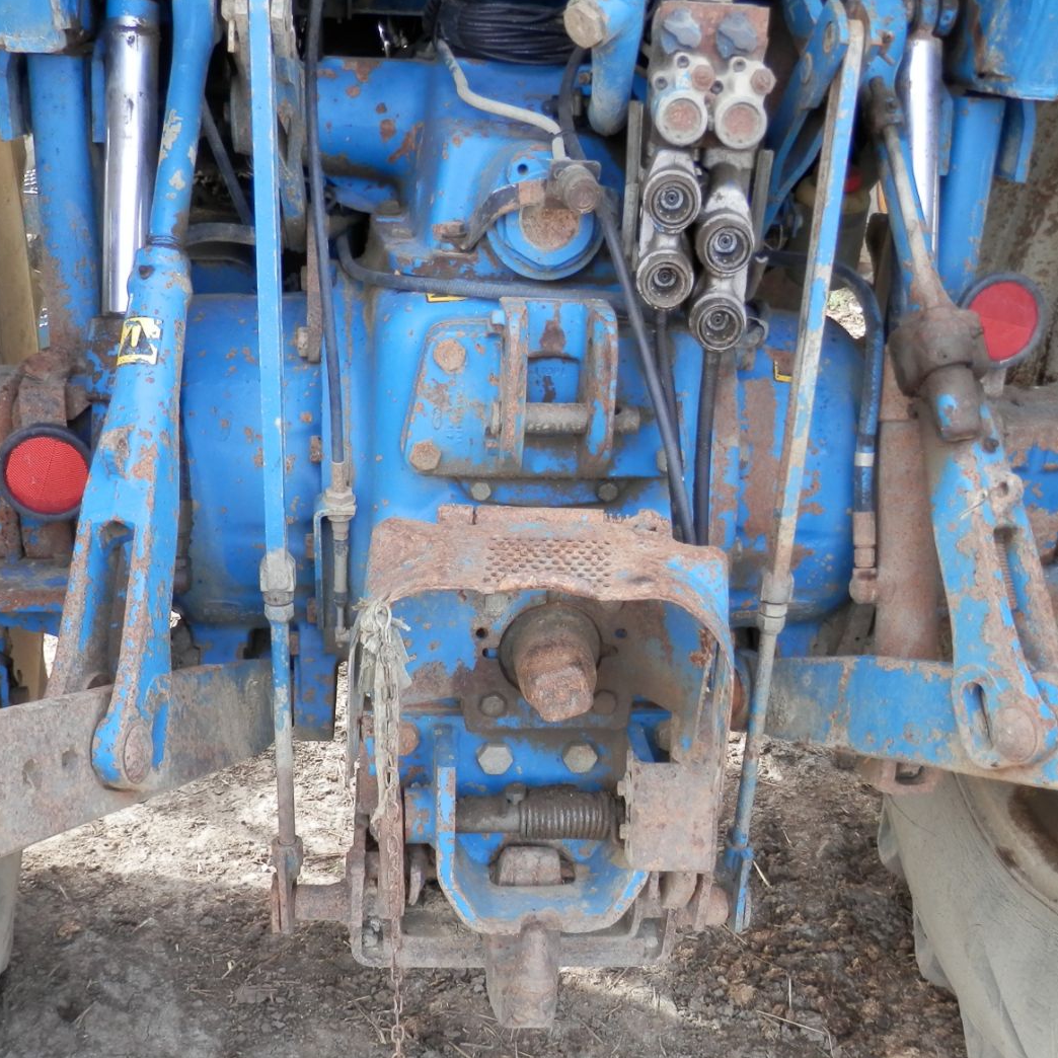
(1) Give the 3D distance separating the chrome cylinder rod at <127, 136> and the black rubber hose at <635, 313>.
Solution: 0.60m
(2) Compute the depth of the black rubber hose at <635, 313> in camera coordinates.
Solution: 1.69m
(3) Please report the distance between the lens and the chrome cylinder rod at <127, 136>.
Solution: 1.78m
